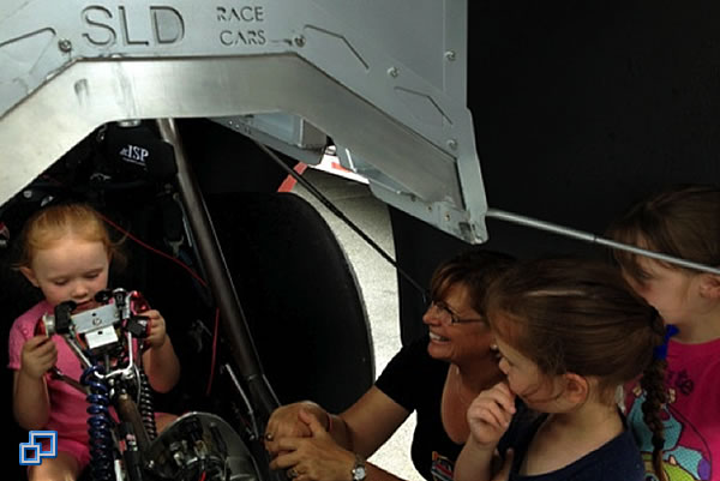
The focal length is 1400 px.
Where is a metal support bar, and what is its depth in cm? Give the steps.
Pixel: (220, 277)
Opposite edges: (165, 119), (265, 419)
Size in pixels = √((265 - 165)² + (419 - 119)²) = 316 px
Physical size ≈ 76.7 cm
Distance from the camera = focal length · physical size / size in pixels = 1400 · 76.7 / 316 = 339.8 cm
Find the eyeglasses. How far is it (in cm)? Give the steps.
Pixel: (449, 313)
Opposite edges: (427, 306), (481, 322)
Size in pixels = √((481 - 427)² + (322 - 306)²) = 56 px
Physical size ≈ 10.5 cm
Distance from the camera = focal length · physical size / size in pixels = 1400 · 10.5 / 56 = 262.5 cm
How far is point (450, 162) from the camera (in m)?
2.30
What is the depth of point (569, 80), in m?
3.10
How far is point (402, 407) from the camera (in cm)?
284.3
